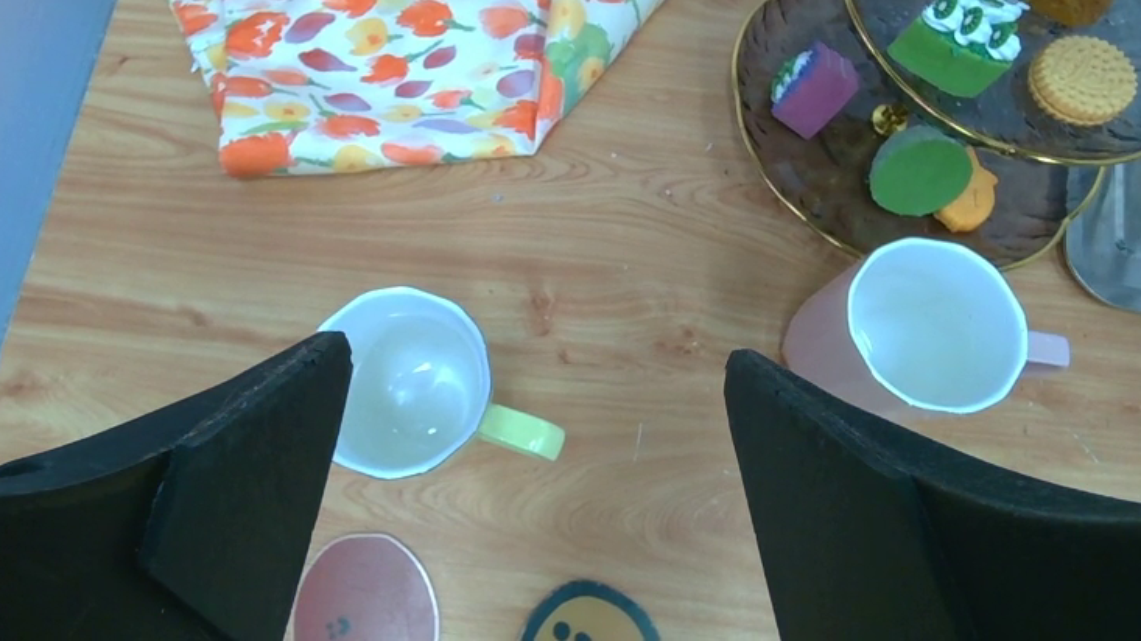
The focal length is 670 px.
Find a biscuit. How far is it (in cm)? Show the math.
Location: (1079, 73)
Edge pixels: (1049, 47), (1117, 115)
Span in pixels = √((1117 - 1049)² + (115 - 47)²) = 96 px
Real span ≈ 4.6 cm
Depth = focal length · real span / span in pixels = 670 · 4.6 / 96 = 32.1 cm
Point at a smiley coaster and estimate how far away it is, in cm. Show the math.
Location: (584, 613)
Edge pixels: (534, 610), (643, 610)
Span in pixels = 643 - 534 = 109 px
Real span ≈ 6.0 cm
Depth = focal length · real span / span in pixels = 670 · 6.0 / 109 = 36.9 cm
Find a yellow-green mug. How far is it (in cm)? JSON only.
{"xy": [419, 406], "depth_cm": 39.1}
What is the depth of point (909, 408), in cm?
29.6
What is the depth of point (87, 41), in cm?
46.6
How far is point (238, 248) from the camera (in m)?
0.423
